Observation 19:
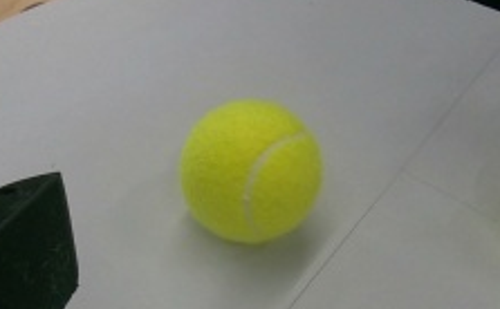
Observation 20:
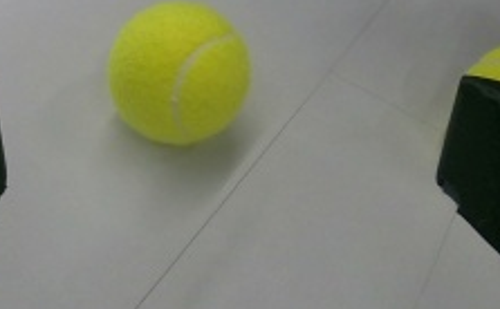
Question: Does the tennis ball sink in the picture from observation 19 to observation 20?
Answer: no

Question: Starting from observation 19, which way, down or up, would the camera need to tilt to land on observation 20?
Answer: down

